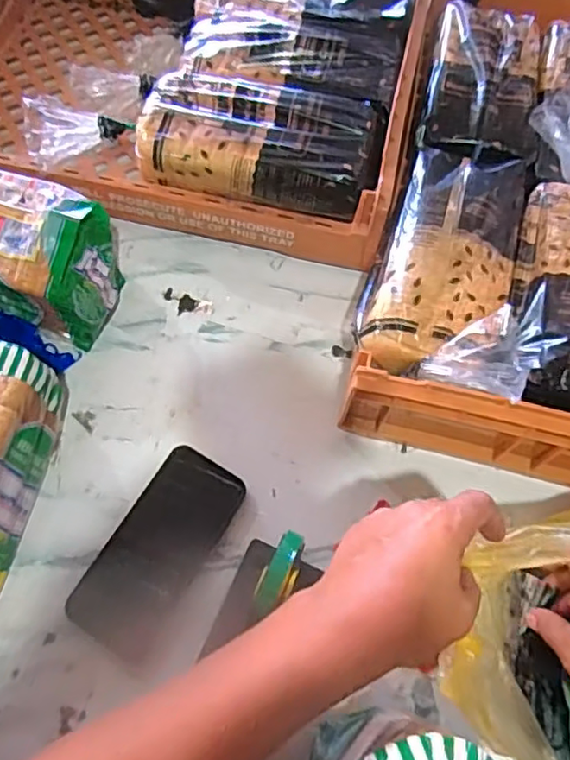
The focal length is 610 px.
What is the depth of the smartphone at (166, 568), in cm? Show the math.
Opposite edges: (218, 464), (98, 642)
Real size parallel to the image plane ≈ 18.6 cm
Size in pixels = √((218 - 98)² + (642 - 464)²) = 215 px
Distance = focal length × real size / size in pixels = 610 × 18.6 / 215 = 52.8 cm
